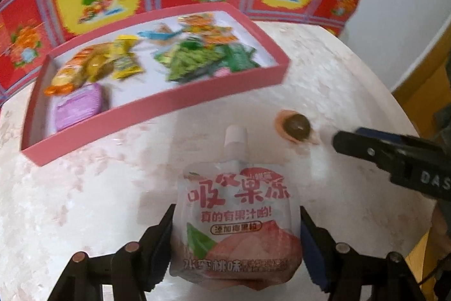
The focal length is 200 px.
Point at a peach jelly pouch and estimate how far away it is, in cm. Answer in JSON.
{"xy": [236, 223], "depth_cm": 9.6}
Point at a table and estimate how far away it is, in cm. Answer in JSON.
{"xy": [340, 73], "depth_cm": 24.1}
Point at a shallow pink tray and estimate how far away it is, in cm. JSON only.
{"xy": [167, 105], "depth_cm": 15.5}
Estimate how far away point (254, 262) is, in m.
0.084
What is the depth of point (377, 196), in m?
0.163
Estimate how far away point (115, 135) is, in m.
0.148
